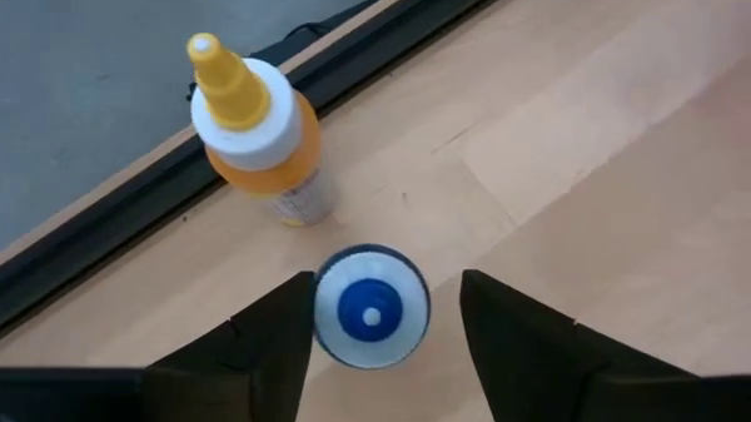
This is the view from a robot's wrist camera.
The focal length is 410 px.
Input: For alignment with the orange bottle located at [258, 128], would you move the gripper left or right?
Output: Left.
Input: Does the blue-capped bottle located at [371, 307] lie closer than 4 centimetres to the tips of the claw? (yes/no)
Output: Yes.
